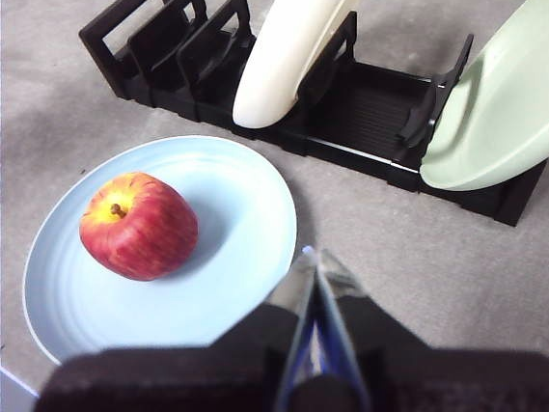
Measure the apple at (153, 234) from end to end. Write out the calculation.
True size ≈ 7.5 cm
Opposite edges: (91, 199), (188, 255)
Apparent size = √((188 − 91)² + (255 − 199)²) = 112 px
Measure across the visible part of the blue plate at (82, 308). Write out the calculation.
True size ≈ 19.8 cm
Opposite edges: (28, 260), (295, 228)
Apparent size = √((295 − 28)² + (260 − 228)²) = 269 px
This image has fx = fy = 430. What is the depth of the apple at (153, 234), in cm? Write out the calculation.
Distance = focal length × true size ÷ apparent size = 430 × 7.5 ÷ 112 = 28.8 cm
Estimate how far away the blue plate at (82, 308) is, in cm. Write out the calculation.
Distance = focal length × true size ÷ apparent size = 430 × 19.8 ÷ 269 = 31.7 cm
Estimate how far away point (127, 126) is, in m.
0.430
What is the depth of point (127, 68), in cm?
43.2
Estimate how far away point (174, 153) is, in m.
0.382
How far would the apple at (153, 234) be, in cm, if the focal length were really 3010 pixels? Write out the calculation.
Distance = focal length × true size ÷ apparent size = 3010 × 7.5 ÷ 112 = 201.6 cm
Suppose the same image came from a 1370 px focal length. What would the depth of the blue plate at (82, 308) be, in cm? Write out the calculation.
Distance = focal length × true size ÷ apparent size = 1370 × 19.8 ÷ 269 = 100.8 cm
